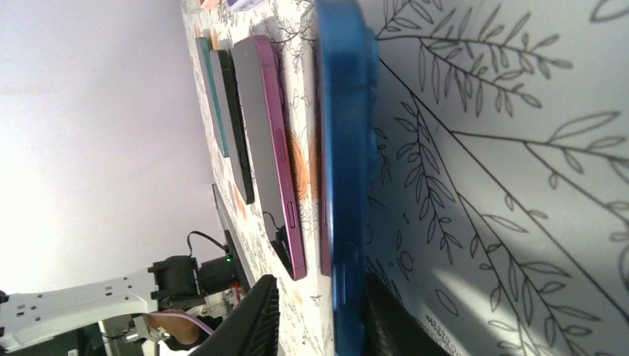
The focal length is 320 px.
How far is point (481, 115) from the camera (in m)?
0.06
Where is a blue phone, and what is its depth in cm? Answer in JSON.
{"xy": [346, 47], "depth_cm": 6.1}
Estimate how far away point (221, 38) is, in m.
0.29
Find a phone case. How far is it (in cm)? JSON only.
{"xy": [228, 100], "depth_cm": 27.5}
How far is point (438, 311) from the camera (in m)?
0.09
